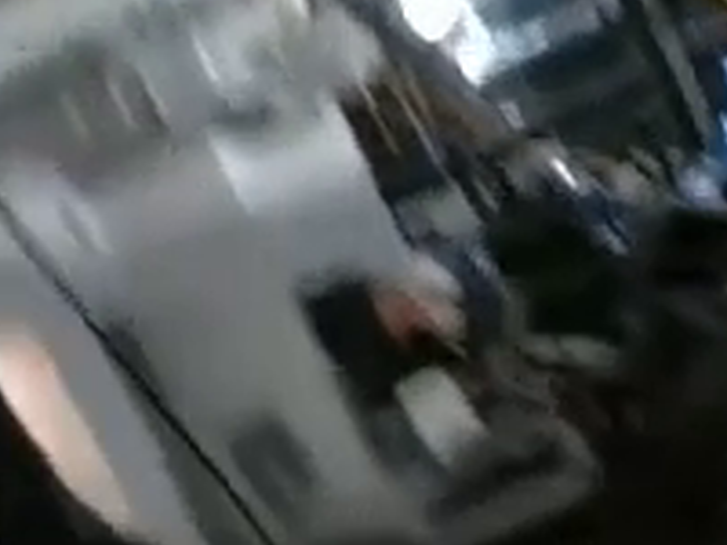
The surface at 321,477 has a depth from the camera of 4.3 m.
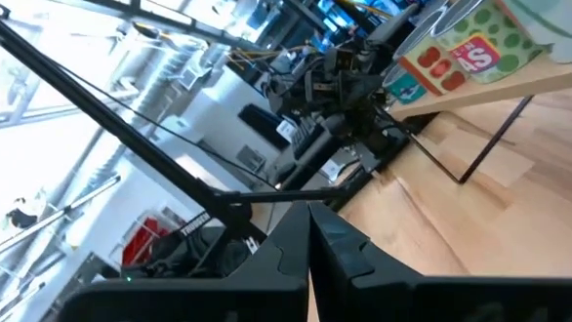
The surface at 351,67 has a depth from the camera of 0.6 m.
